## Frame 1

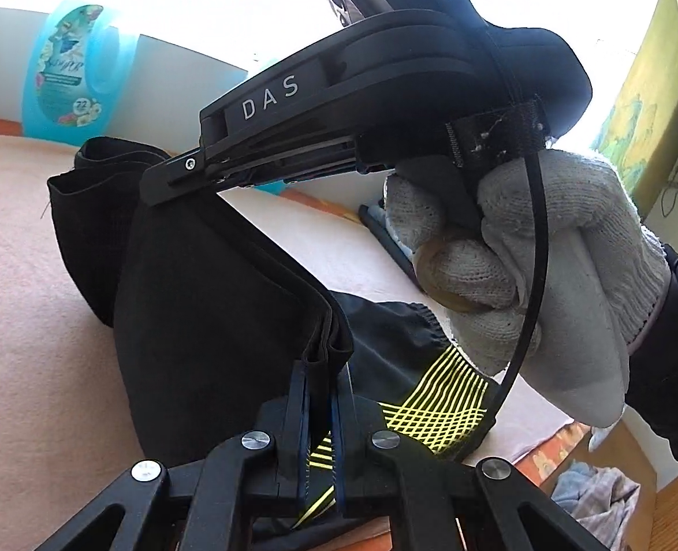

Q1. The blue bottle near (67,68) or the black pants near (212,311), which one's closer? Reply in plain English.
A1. Of the black pants near (212,311) and the blue bottle near (67,68), the one in front from the camera's view is the black pants.

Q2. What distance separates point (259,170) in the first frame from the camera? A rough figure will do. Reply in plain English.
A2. The estimated depth of point (259,170) in the first frame from the camera is 5 inches.

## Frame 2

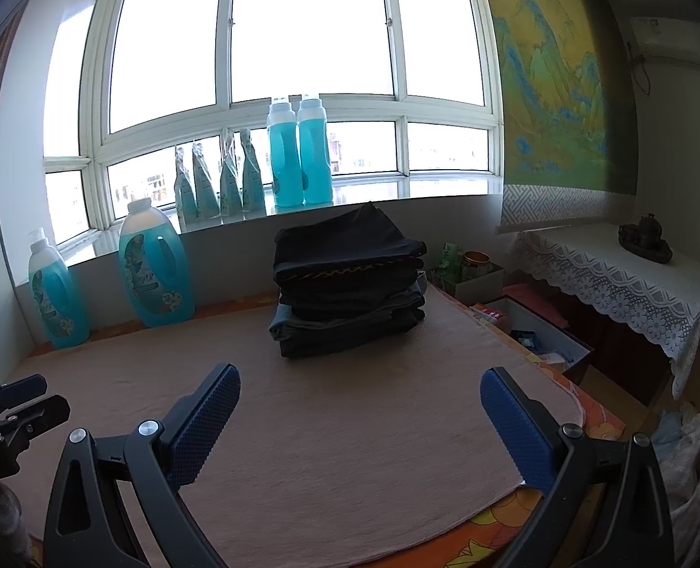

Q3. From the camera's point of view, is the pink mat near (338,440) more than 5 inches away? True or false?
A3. true

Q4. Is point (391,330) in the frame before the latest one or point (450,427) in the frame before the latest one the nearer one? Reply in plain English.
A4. In the comparison between point (391,330) in the frame before the latest one and point (450,427) in the frame before the latest one, the closer to the camera is point (450,427) in the frame before the latest one.

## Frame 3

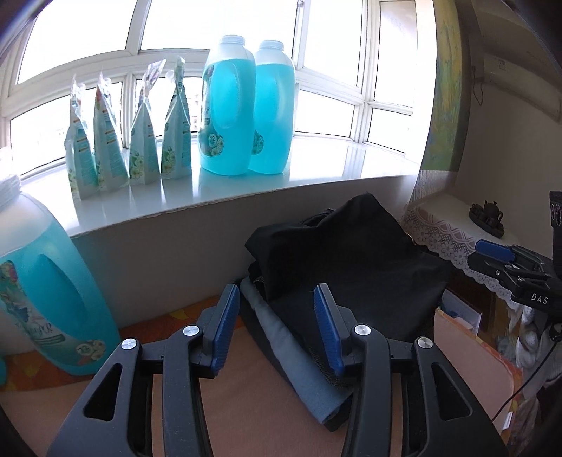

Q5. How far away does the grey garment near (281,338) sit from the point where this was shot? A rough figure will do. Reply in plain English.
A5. From where the picture was taken, the grey garment near (281,338) is about 10 inches away.

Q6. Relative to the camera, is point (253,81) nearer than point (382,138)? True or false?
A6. true

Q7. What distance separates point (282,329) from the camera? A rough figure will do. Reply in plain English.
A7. The distance from the camera to point (282,329) is 10 inches.

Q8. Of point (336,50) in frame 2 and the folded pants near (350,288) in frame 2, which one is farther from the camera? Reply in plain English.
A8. When the folded pants near (350,288) in frame 2 and point (336,50) in frame 2 are compared by camera distance, the farther is point (336,50) in frame 2.

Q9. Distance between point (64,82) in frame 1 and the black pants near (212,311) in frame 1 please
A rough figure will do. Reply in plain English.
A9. Measured point to point, point (64,82) in frame 1 and the black pants near (212,311) in frame 1 are 19 inches apart.

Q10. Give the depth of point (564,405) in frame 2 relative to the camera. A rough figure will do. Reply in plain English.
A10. Along the camera's viewing axis, point (564,405) in frame 2 is 12 inches out.

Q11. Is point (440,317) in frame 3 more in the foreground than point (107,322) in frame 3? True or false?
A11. false

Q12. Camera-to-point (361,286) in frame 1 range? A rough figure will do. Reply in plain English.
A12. Point (361,286) in frame 1 lies at roughly 19 inches from the camera.

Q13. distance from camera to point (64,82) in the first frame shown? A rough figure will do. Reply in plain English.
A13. Along the camera's viewing axis, point (64,82) in the first frame shown is 13 inches out.

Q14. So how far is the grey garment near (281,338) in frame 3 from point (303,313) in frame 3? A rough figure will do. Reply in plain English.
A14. Measured in 3D, the distance from the grey garment near (281,338) in frame 3 to point (303,313) in frame 3 is 2 inches.

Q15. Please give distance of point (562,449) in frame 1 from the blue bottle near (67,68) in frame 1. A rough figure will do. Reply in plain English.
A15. The distance separating point (562,449) in frame 1 and the blue bottle near (67,68) in frame 1 is roughly 36 inches.

